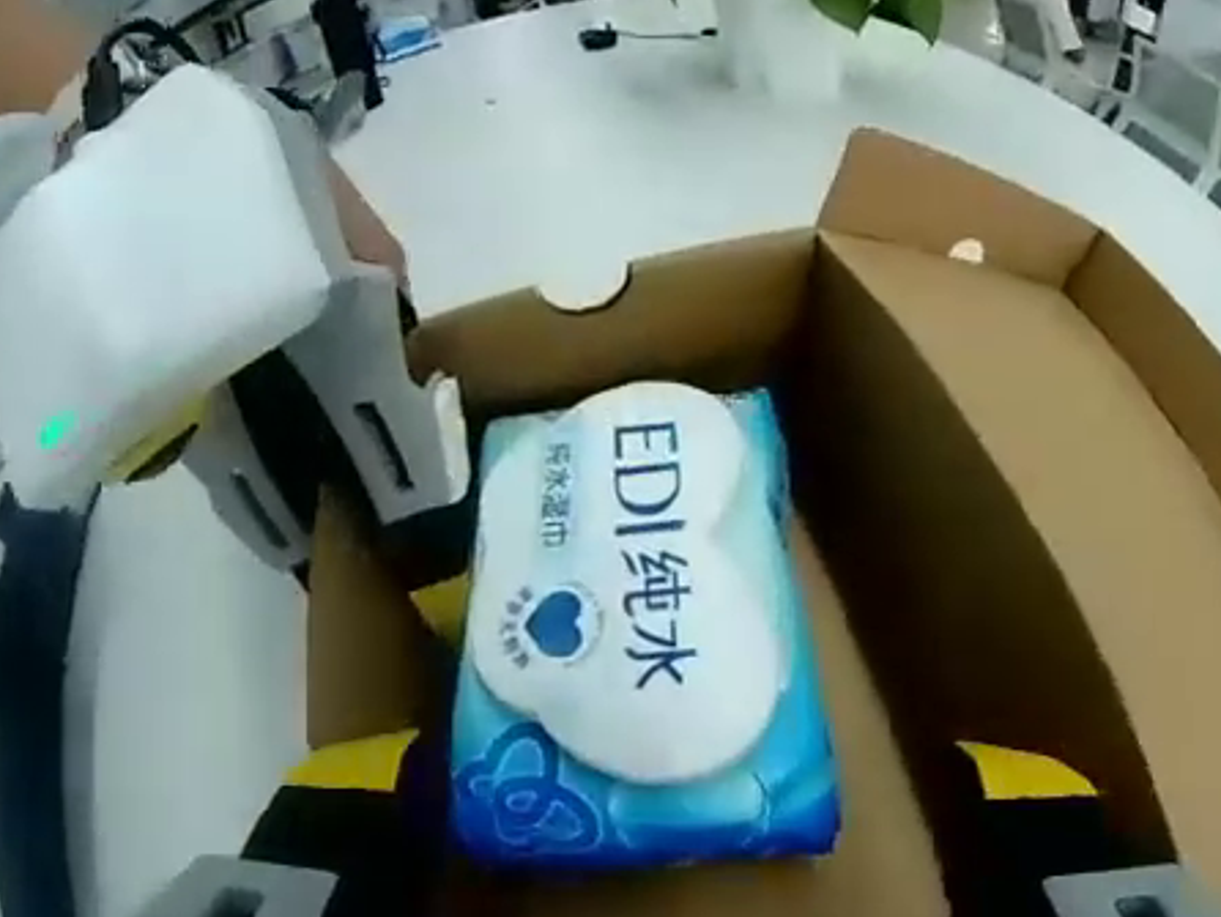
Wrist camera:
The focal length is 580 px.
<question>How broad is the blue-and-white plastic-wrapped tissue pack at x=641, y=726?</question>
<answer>Around 8.1 cm, I'd say.</answer>
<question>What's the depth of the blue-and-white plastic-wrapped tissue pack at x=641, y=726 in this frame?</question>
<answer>That's 11.8 cm.</answer>
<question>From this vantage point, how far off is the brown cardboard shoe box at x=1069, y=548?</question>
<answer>Roughly 10.2 cm.</answer>
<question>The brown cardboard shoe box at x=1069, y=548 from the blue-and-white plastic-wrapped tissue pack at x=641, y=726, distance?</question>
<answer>It's about 10.1 cm.</answer>
